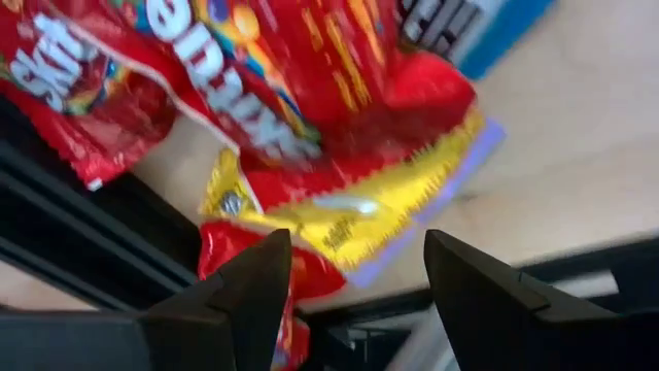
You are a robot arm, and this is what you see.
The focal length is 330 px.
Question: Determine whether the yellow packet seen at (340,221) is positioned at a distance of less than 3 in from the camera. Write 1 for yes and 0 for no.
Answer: 0

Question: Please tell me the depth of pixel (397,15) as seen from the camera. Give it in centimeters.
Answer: Roughly 7.4 cm from the viewpoint.

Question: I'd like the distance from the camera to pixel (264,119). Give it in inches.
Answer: I'd say 3.2 in.

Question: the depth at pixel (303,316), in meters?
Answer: About 0.187 m.

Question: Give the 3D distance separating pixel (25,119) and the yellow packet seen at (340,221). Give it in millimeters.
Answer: Somewhere around 105 mm.

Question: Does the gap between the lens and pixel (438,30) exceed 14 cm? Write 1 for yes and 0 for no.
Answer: 0

